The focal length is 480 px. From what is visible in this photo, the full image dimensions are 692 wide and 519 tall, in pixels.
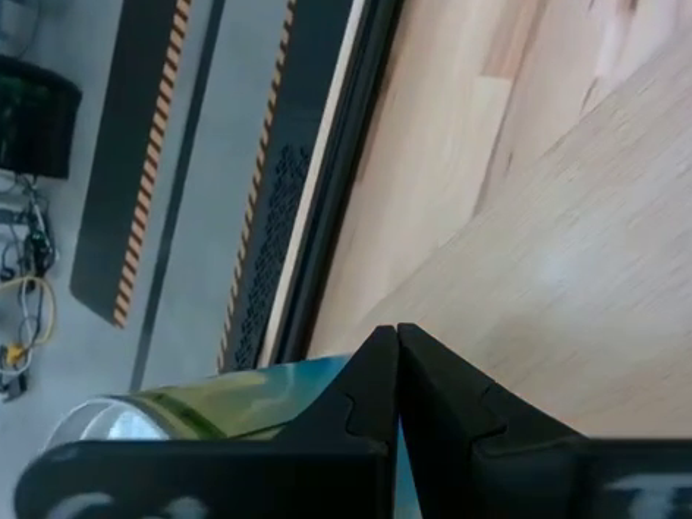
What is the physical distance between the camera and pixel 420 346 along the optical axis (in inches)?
3.57

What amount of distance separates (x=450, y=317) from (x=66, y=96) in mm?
2395

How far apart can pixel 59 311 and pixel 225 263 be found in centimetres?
105.9

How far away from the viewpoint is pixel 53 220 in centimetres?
213.8

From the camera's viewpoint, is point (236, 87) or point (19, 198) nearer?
point (236, 87)

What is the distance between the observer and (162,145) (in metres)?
1.732

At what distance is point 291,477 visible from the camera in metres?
0.035

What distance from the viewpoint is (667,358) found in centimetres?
10.9

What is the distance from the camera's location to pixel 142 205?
1777 millimetres

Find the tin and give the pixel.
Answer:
(191,409)

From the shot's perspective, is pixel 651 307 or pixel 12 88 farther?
pixel 12 88

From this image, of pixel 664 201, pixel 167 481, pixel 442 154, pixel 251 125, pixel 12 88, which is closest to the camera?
pixel 167 481

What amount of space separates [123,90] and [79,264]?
74.8 centimetres

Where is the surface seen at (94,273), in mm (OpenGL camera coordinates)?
(-1032, -57, -1942)

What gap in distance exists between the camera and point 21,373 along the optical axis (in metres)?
2.230

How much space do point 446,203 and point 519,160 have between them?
49 millimetres

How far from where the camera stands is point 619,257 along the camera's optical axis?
11.6 centimetres

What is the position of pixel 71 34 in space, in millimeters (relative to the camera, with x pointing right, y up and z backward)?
(-1235, 1010, -2123)
